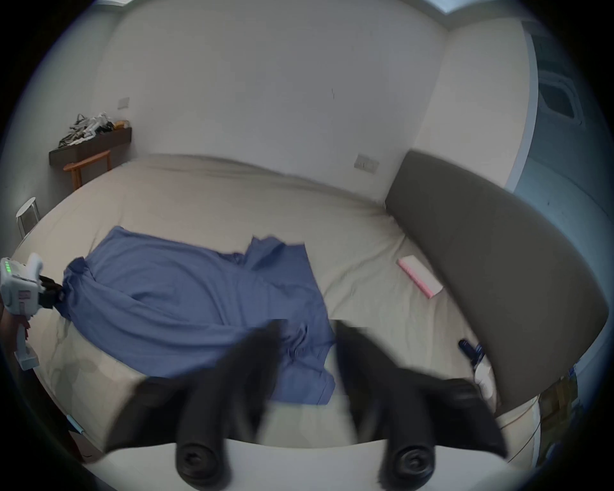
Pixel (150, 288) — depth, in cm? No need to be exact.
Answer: ~30 centimeters
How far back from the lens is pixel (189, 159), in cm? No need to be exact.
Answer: ~99 centimeters
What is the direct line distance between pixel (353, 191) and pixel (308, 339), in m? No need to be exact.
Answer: ~1.19 meters
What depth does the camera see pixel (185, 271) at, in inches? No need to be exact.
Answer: ~15 inches
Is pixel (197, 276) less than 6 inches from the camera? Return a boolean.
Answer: False
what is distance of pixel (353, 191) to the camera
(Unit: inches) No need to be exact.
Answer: ~51 inches
